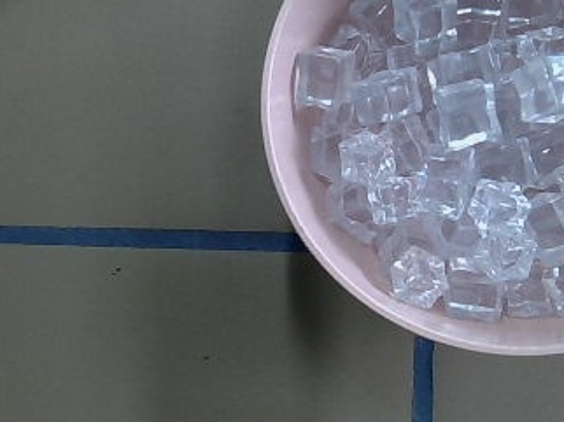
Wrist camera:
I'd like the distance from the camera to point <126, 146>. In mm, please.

~435 millimeters.

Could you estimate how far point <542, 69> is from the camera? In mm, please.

~343 millimeters.

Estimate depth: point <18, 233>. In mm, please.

~436 millimeters.

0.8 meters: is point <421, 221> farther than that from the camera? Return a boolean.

False

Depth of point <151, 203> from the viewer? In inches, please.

~16.9 inches.

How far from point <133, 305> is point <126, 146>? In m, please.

~0.085 meters.

